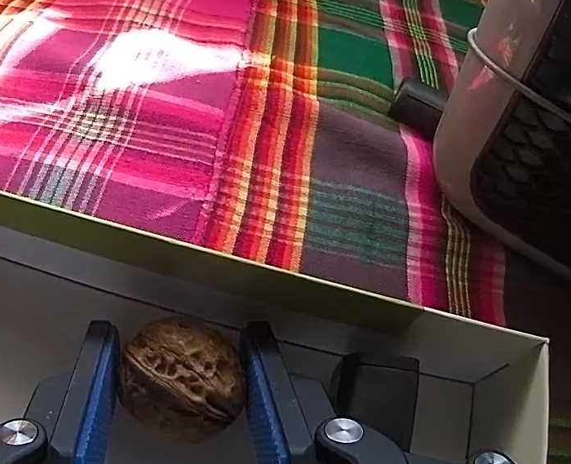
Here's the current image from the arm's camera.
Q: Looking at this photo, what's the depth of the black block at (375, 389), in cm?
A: Estimated at 10.8 cm.
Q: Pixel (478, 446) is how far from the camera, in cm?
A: I'd estimate 12.5 cm.
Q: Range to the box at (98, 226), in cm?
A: 10.6 cm.
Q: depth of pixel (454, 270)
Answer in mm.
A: Roughly 166 mm from the viewpoint.
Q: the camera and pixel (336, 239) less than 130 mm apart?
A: No.
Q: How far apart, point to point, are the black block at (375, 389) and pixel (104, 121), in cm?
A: 12.8 cm
